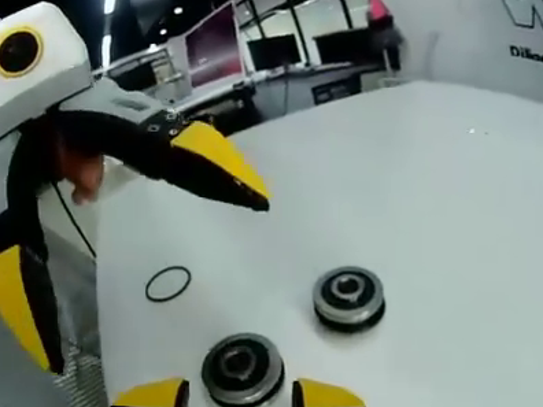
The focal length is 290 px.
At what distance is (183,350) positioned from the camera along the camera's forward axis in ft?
0.53

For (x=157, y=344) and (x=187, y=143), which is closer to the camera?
(x=187, y=143)

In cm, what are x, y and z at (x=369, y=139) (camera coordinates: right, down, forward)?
(15.7, -10.5, 43.6)

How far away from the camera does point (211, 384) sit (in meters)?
0.12

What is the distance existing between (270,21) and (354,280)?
492.1cm

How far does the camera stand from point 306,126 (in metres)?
0.59

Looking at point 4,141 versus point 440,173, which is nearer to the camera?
point 4,141

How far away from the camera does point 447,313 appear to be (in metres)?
0.14

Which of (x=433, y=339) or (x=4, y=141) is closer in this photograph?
(x=4, y=141)

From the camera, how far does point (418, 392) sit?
0.11 metres

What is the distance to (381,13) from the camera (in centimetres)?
189.2

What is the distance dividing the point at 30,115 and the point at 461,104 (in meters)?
0.78

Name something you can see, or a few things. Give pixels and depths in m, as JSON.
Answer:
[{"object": "desk", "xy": [480, 221], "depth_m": 0.205}]

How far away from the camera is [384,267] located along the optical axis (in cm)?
19.0

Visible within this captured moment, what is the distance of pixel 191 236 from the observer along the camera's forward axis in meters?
0.29

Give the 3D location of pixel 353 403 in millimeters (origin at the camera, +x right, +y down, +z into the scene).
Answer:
(28, 61, 72)

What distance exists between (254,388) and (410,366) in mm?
82
